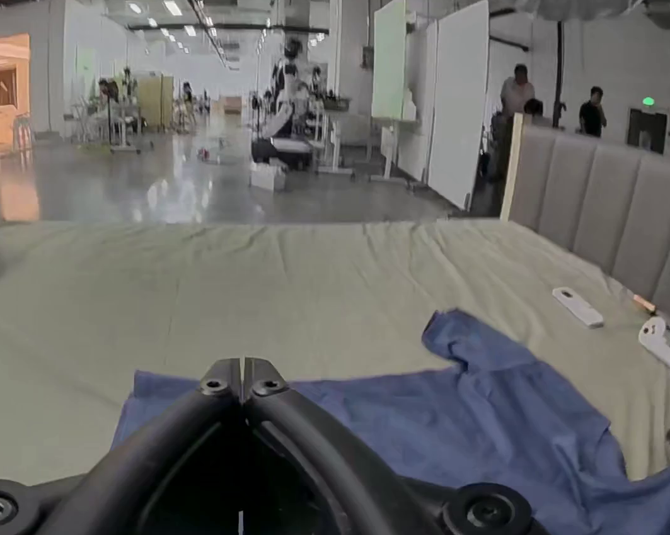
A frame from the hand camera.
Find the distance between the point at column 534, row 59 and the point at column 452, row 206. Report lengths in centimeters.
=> 710.7 centimeters
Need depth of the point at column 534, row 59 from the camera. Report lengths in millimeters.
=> 7236 millimeters
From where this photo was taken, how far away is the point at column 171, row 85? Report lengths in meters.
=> 5.792 meters
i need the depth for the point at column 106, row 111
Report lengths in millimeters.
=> 4857 millimeters
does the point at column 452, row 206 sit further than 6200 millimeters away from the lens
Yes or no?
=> no
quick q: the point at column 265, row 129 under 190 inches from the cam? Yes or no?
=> yes
